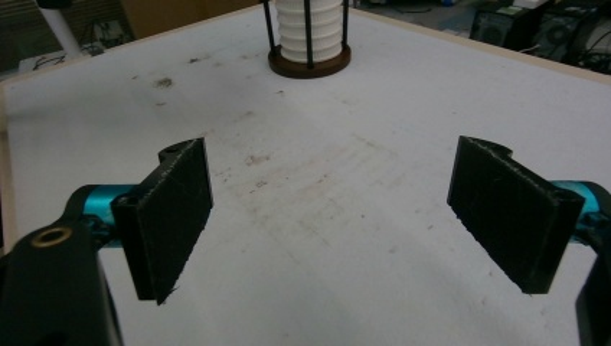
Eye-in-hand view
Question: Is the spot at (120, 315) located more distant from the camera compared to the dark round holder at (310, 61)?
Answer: no

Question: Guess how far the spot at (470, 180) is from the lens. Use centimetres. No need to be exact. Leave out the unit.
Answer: 10

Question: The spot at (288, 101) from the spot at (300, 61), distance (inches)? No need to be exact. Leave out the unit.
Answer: 3

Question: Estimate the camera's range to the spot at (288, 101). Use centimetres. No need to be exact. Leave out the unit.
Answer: 34

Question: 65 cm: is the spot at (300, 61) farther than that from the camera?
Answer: no

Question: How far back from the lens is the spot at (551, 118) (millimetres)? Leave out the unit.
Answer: 282

